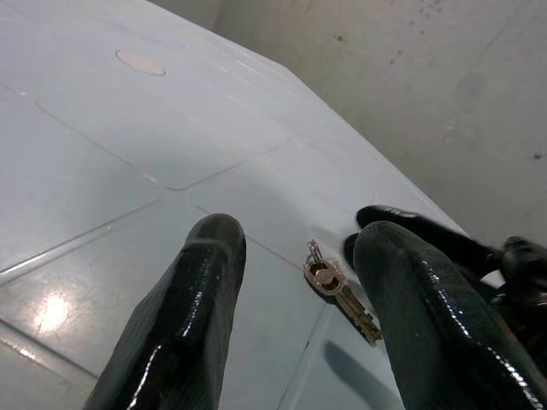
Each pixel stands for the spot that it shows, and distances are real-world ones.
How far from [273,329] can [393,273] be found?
9.1cm

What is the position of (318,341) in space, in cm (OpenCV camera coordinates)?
(1.9, 6.6, 16.4)

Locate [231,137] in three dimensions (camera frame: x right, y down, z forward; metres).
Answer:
(-0.042, -0.060, 0.313)

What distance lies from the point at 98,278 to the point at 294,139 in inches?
11.93

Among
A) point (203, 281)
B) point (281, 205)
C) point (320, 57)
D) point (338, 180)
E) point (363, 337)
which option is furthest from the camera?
point (320, 57)

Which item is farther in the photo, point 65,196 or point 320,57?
point 320,57

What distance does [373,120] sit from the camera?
0.830 metres

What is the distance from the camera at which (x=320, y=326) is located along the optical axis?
0.567 ft

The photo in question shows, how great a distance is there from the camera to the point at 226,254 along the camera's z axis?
0.252 ft

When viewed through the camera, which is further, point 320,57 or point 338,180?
point 320,57

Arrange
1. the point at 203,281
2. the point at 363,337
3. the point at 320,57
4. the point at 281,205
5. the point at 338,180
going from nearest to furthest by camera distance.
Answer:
1. the point at 203,281
2. the point at 363,337
3. the point at 281,205
4. the point at 338,180
5. the point at 320,57

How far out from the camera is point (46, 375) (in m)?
0.098

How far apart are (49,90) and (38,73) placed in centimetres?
2.3

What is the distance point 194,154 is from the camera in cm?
25.2

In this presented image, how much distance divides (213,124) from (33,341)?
24.2cm

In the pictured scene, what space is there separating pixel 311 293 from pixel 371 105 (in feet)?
2.410

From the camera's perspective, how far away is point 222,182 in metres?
0.240

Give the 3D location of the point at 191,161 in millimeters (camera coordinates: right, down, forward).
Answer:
(-61, -30, 242)

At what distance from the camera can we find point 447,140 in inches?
27.33

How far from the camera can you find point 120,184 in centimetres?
18.3

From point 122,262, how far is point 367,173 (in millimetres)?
356

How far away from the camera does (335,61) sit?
89.4 centimetres

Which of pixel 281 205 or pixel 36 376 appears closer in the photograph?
pixel 36 376
